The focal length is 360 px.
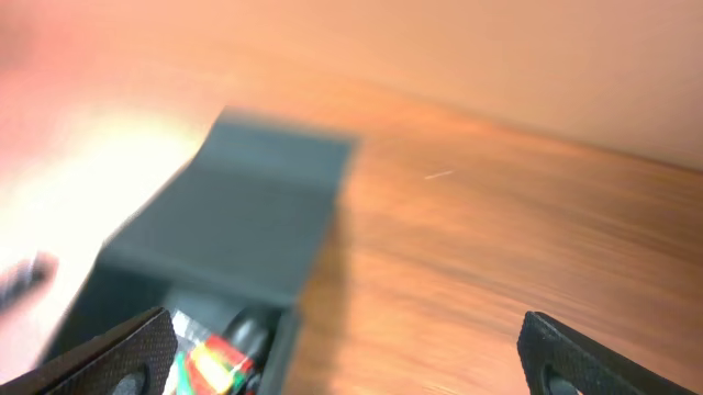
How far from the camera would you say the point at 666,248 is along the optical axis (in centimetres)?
42.7

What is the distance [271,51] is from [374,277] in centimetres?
35.0

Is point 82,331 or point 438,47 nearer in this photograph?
point 82,331

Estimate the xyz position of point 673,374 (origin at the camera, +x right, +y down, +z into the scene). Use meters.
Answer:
(0.337, 0.185, 0.367)

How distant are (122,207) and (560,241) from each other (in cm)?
54.1

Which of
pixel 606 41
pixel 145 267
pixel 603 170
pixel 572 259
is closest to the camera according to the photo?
pixel 145 267

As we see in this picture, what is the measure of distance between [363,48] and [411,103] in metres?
0.11

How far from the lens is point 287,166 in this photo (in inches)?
18.50

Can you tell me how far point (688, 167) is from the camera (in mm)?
473

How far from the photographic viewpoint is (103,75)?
1.765ft

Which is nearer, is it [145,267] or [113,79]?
[145,267]

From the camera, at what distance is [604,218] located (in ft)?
1.45

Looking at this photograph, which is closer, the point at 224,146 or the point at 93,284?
the point at 93,284

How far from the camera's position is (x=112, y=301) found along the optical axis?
35.8 centimetres

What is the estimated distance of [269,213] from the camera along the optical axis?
0.40 metres

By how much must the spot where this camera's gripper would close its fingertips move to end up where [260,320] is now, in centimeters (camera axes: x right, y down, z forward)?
(-8.3, 8.4, 24.5)

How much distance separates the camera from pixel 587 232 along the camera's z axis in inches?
17.10

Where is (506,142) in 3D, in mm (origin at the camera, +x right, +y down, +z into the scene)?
(219, -75, 491)

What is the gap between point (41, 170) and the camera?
464 mm

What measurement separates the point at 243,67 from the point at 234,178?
20.2 cm

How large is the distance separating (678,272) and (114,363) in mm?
556

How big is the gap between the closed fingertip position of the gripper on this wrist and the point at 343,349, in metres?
0.31

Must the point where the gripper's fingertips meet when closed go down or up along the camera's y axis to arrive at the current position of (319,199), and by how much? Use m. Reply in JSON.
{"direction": "up", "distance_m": 0.032}

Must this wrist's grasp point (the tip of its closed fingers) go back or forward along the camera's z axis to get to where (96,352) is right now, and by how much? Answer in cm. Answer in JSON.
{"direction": "back", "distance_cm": 2.8}

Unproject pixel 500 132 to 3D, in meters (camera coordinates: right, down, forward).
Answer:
(0.213, -0.090, 0.498)

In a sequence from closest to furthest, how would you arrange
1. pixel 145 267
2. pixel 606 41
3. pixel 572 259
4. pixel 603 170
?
pixel 145 267, pixel 606 41, pixel 572 259, pixel 603 170

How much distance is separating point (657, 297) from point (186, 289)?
52.6 centimetres
